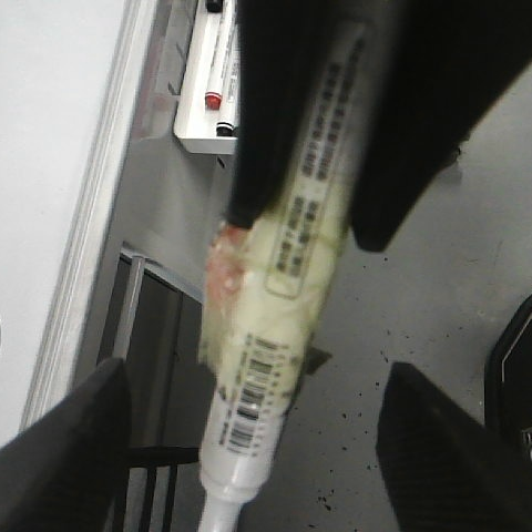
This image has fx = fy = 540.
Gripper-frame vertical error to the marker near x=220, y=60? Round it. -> Up 5cm
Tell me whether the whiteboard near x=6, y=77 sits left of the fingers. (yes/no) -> Yes
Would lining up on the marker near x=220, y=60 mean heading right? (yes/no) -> No
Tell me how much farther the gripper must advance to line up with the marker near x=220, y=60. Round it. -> 41cm
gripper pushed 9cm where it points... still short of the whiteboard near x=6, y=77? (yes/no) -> Yes
